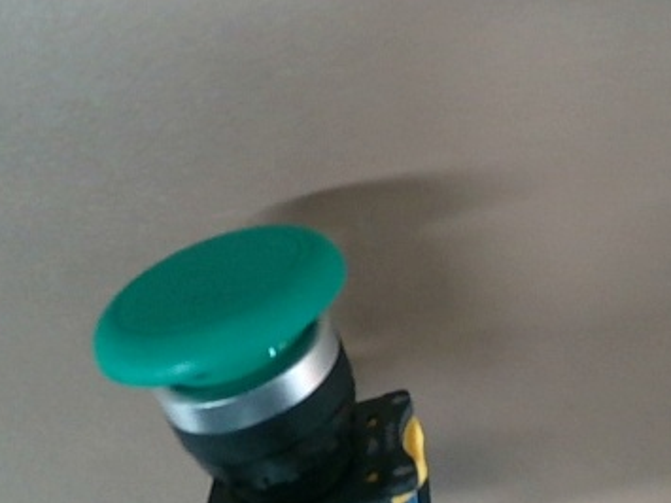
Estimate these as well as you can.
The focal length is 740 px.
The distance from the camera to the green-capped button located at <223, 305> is 10 centimetres.
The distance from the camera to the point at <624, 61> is 12 centimetres.
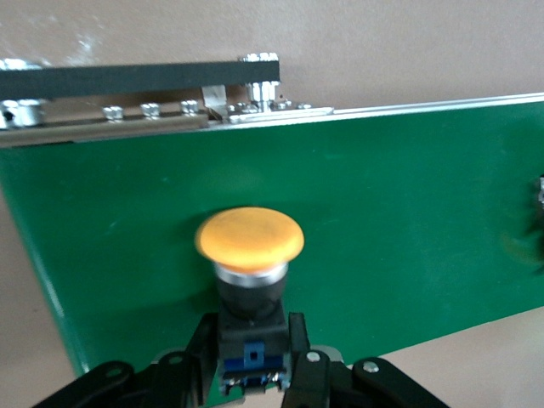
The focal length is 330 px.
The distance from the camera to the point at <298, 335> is 14 centimetres.
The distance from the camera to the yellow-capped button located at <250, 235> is 12 centimetres.
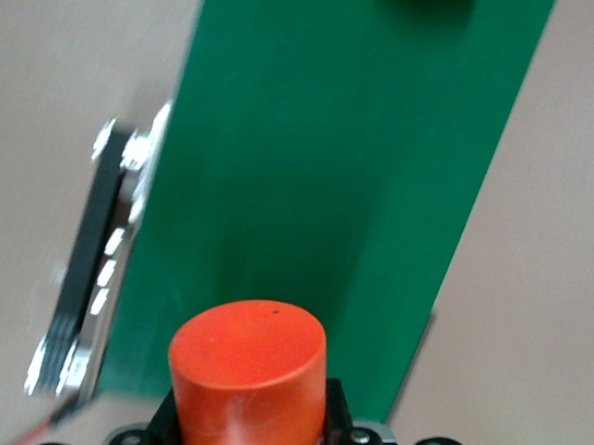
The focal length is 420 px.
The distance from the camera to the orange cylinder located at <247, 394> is 10 centimetres.
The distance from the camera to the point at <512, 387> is 34 centimetres.
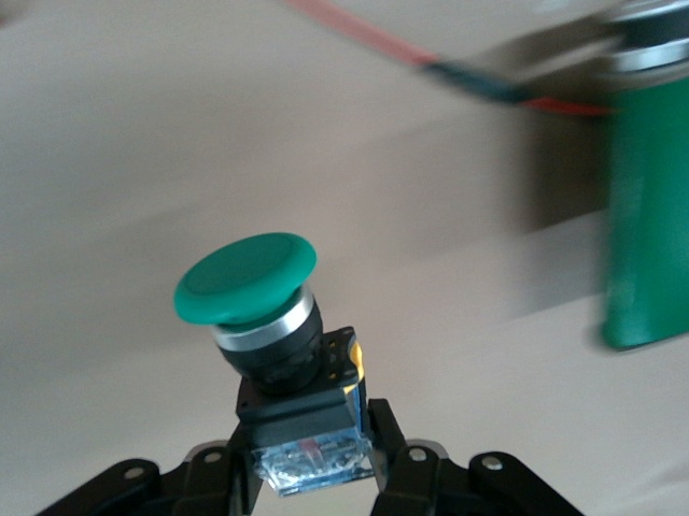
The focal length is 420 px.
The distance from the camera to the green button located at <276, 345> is 10 centimetres.
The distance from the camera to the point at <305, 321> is 11 centimetres.
